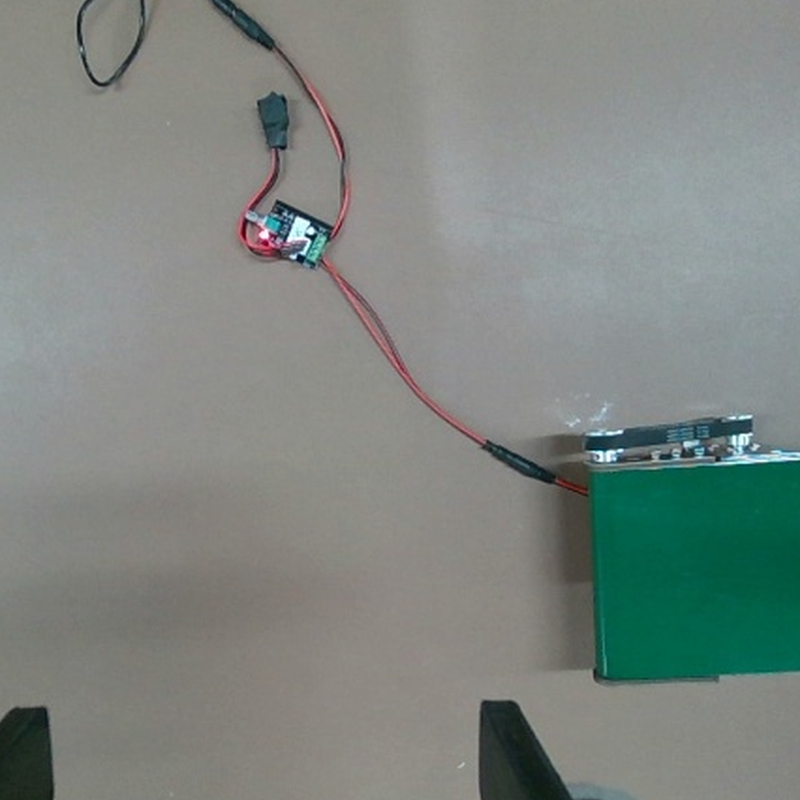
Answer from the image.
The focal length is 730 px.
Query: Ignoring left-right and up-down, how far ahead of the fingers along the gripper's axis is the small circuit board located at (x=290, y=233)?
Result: Around 40 cm.
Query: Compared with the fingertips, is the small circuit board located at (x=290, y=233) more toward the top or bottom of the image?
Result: Top.
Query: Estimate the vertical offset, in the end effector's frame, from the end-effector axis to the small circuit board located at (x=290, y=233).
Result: Up by 19 cm.
